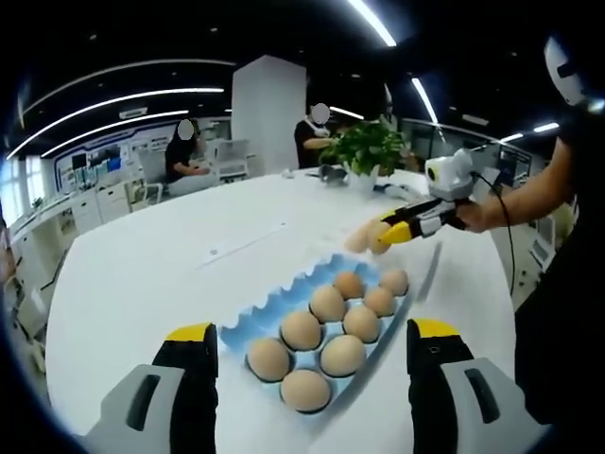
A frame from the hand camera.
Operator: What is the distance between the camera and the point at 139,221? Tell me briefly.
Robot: Looking through the camera, the point at 139,221 is about 52.6 cm away.
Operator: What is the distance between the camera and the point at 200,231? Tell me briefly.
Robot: Looking through the camera, the point at 200,231 is about 47.9 cm away.
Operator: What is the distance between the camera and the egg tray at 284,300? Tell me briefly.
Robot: Looking through the camera, the egg tray at 284,300 is about 24.8 cm away.
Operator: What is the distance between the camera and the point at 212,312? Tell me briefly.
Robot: Looking through the camera, the point at 212,312 is about 24.9 cm away.
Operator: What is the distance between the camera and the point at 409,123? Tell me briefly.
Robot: Looking through the camera, the point at 409,123 is about 390.9 cm away.
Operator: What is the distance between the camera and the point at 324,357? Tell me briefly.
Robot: Looking through the camera, the point at 324,357 is about 16.3 cm away.
